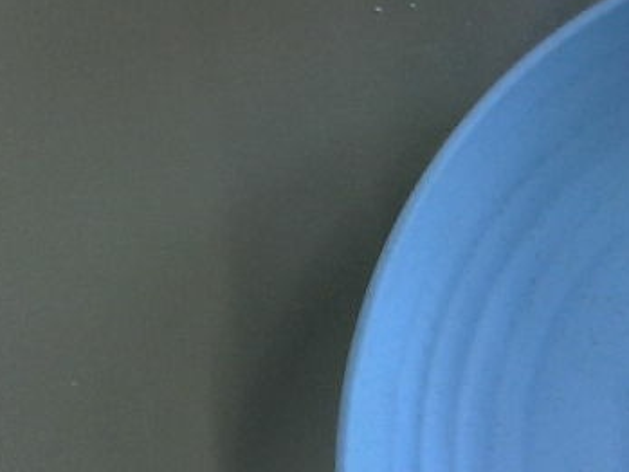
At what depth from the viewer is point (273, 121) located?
0.198m

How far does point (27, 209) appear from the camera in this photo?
192 mm

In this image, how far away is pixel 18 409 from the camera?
0.189 metres

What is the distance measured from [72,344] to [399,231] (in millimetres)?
80

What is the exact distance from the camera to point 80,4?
19.6cm

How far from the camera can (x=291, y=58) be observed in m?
0.200

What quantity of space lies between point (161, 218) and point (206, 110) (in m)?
0.028

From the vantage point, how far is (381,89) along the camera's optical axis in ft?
0.661

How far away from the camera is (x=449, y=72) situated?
8.00 inches

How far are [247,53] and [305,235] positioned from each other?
4.6cm

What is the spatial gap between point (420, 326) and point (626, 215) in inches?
2.26

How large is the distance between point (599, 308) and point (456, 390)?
0.039 meters

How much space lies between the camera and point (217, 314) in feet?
0.638

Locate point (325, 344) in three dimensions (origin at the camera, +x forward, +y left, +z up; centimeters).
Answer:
(19.6, -0.2, -2.5)

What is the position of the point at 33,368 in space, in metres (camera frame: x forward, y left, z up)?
(0.190, 0.065, -0.031)

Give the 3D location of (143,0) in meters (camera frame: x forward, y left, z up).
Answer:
(0.198, 0.041, 0.056)

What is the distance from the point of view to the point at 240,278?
0.195m

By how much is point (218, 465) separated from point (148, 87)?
0.295 feet
